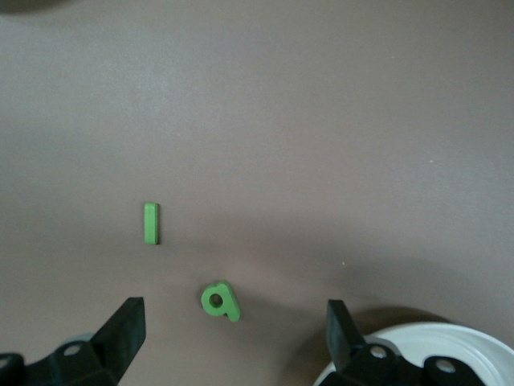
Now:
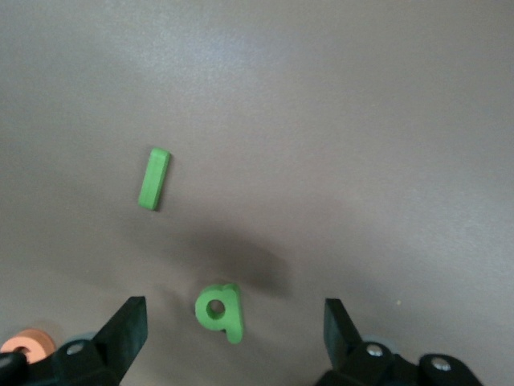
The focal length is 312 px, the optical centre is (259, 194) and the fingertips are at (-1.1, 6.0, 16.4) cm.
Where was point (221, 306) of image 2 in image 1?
[219, 297]
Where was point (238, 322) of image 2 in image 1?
[234, 306]
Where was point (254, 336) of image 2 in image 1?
[248, 313]
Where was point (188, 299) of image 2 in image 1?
[194, 297]
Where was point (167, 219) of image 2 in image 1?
[167, 248]
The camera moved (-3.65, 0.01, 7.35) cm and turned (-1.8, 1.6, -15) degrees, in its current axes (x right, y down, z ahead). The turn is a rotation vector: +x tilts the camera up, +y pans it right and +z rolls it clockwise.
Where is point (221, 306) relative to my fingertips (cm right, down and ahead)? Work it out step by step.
In image 1: (219, 297)
Lens distortion: small
With the camera's turn undone = (219, 297) rotated by (1.8, -1.6, 15) degrees = (187, 272)
Disparity in x = 187 - 221 = -34 px
Pixels from centre = 187 - 259 = -72 px
Depth = (focal length * move right - pixels from centre * move ahead) / disparity = (312 * (-3.65) - (-72) * 7.35) / (-34) = (-1138.8 - (-529.2)) / (-34) = -609.6 / (-34) = 17.9 cm
Right of the camera = (x - centre x) * depth / focal length = (221 - 259) * 17.9 / 312 = -2.2 cm
Down from the camera = (y - centre y) * depth / focal length = (306 - 194) * 17.9 / 312 = 6.4 cm
Offset = (right, down, depth) - fingertips = (-2.2, 6.4, 17.9) - (-1.1, 6.0, 16.4) = (-1.1, 0.4, 1.5) cm
Is that point where the fingertips would close? no
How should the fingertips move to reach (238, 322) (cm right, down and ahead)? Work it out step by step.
In image 1: (234, 306)
Lens distortion: small
With the camera's turn undone = (234, 306) rotated by (1.8, -1.6, 15) degrees = (199, 284)
Disparity in x = 199 - 238 = -39 px
Pixels from centre = 199 - 259 = -60 px
Depth = (focal length * move right - pixels from centre * move ahead) / disparity = (312 * (-3.65) - (-60) * 7.35) / (-39) = (-1138.8 - (-441)) / (-39) = -697.8 / (-39) = 17.9 cm
Right of the camera = (x - centre x) * depth / focal length = (238 - 259) * 17.9 / 312 = -1.2 cm
Down from the camera = (y - centre y) * depth / focal length = (322 - 194) * 17.9 / 312 = 7.3 cm
Offset = (right, down, depth) - fingertips = (-1.2, 7.3, 17.9) - (-1.1, 6.0, 16.4) = (-0.1, 1.3, 1.5) cm
Is that point where the fingertips would close? maybe
